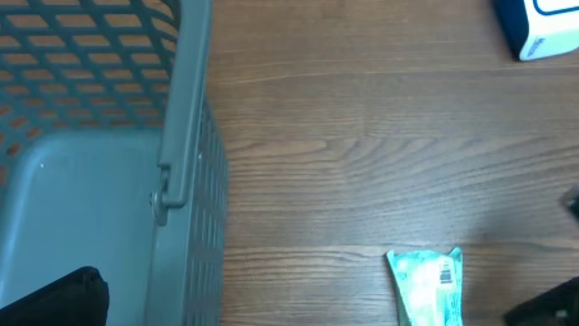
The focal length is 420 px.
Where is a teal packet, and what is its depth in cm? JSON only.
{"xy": [426, 271], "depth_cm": 42.5}
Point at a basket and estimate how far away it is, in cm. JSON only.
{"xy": [72, 160], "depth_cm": 47.9}
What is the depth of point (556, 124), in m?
0.504
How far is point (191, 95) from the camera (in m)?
0.201
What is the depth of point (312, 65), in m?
0.530
